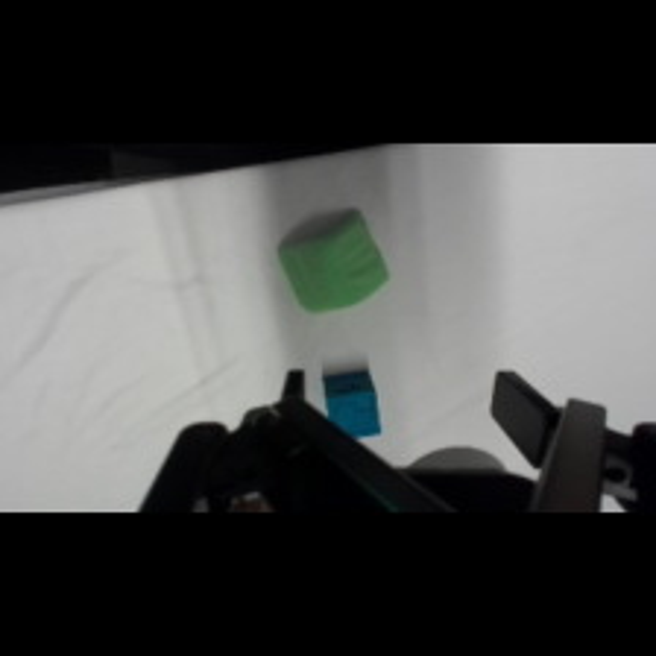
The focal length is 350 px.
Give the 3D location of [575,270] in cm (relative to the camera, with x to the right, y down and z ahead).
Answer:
(28.6, -7.2, 41.1)

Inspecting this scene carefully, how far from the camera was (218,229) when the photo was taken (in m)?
0.37

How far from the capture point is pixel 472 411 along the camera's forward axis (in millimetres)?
454

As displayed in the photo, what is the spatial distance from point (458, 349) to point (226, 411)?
0.29 metres

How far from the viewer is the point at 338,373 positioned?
1.402ft

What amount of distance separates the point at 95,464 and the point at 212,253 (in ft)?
1.00

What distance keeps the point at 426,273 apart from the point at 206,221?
0.804 ft

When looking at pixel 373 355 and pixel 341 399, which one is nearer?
pixel 341 399

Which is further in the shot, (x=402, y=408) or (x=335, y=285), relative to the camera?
(x=402, y=408)

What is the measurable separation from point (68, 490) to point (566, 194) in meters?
0.69

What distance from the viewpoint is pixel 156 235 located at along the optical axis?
371 mm

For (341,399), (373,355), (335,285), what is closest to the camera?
(335,285)

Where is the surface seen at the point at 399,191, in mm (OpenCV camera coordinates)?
(75, -149, 375)

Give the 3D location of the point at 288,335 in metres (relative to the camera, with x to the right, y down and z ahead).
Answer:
(-0.047, 0.003, 0.410)

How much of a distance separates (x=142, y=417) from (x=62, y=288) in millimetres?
168

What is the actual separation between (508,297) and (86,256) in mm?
468

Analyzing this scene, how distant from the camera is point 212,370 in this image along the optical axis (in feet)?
1.37

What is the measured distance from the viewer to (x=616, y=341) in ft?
1.44

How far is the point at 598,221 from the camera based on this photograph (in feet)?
1.30

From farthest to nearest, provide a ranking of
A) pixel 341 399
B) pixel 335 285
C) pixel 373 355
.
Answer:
pixel 373 355
pixel 341 399
pixel 335 285

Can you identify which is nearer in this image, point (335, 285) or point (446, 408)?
point (335, 285)

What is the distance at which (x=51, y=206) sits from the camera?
0.36 meters

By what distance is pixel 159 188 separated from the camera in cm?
35.8
